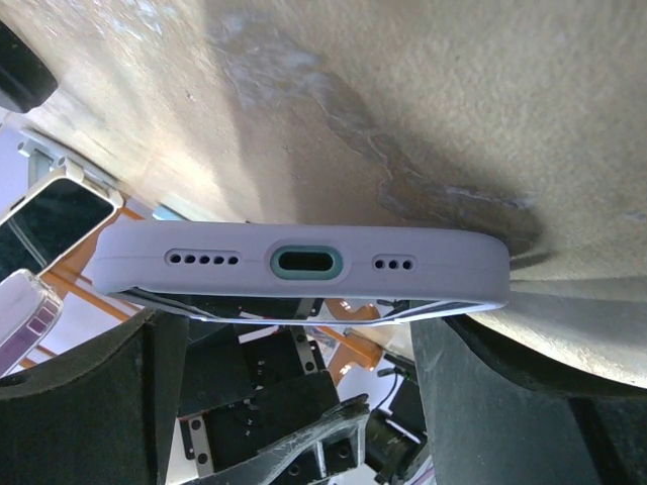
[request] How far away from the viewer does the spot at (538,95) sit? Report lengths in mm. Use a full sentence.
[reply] Relative to the camera, the spot at (538,95) sits at a depth of 43 mm.
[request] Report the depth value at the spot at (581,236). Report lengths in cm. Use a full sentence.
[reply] The spot at (581,236) appears at a camera distance of 6.3 cm.
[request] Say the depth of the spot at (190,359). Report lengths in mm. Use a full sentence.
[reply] Measured from the camera, the spot at (190,359) is 280 mm away.
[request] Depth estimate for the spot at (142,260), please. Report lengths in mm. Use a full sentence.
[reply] The camera is separated from the spot at (142,260) by 76 mm.
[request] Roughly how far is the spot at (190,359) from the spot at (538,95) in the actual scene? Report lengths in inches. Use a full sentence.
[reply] The real-world distance between the spot at (190,359) and the spot at (538,95) is approximately 10.8 in.
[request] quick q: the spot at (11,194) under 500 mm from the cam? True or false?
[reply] False
